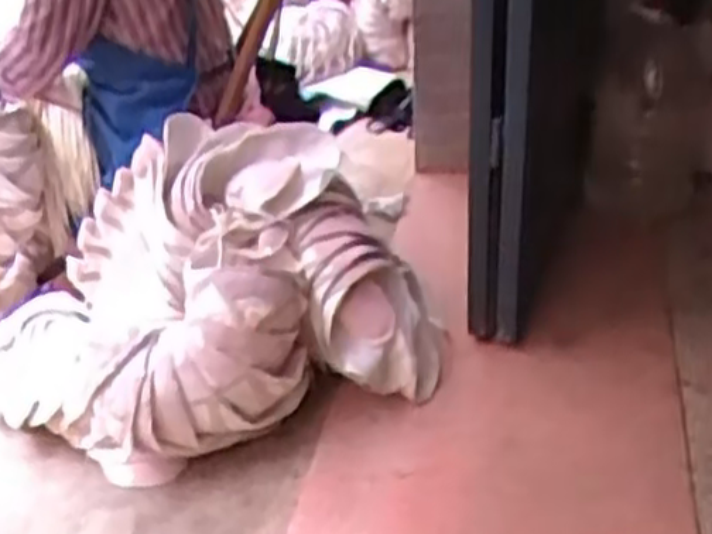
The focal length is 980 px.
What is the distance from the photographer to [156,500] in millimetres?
1371

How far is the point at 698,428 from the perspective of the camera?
145.3 centimetres

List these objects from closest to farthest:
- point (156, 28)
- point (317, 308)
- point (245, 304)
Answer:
point (245, 304), point (317, 308), point (156, 28)

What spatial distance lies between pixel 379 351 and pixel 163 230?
1.212 ft

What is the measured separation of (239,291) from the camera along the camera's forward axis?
4.297ft

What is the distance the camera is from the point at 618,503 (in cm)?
141.6

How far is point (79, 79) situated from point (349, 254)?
63.0 centimetres

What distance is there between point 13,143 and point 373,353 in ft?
2.389

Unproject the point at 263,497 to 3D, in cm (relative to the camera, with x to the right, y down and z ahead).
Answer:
(-12.9, 32.1, 136.5)

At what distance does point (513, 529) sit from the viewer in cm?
131.4

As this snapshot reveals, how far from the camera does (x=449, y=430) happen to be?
147.9 centimetres

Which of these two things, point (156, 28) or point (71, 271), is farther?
point (156, 28)

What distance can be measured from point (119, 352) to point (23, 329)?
0.876 ft

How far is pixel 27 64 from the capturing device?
1678mm

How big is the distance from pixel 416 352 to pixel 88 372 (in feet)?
1.614

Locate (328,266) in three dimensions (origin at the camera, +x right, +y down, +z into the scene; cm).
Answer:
(-4.1, -0.1, 144.4)

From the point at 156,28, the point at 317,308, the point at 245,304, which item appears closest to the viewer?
the point at 245,304

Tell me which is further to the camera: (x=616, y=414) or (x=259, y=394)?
(x=616, y=414)

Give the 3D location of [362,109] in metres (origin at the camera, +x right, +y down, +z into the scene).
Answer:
(0.017, -0.434, 2.712)

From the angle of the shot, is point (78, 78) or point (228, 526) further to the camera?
point (78, 78)

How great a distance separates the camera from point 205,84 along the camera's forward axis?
5.900ft

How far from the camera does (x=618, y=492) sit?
1.442 metres

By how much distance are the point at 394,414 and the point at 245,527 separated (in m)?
0.294
